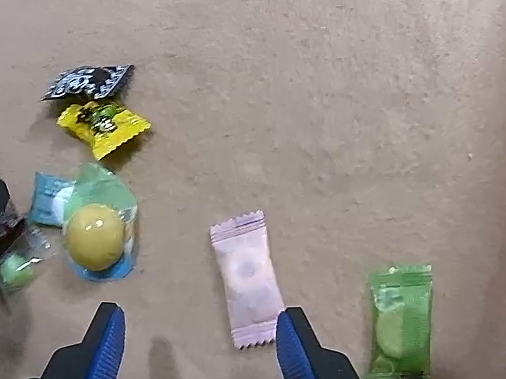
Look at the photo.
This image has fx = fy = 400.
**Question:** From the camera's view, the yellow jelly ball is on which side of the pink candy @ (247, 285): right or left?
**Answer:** Left.

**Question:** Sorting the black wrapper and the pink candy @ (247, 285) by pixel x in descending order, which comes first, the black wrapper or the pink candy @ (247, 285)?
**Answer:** The pink candy.

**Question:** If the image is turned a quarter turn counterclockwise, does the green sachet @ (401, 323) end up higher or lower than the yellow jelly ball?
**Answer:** Higher.

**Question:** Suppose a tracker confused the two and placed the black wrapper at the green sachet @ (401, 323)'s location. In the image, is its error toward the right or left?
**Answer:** Right.

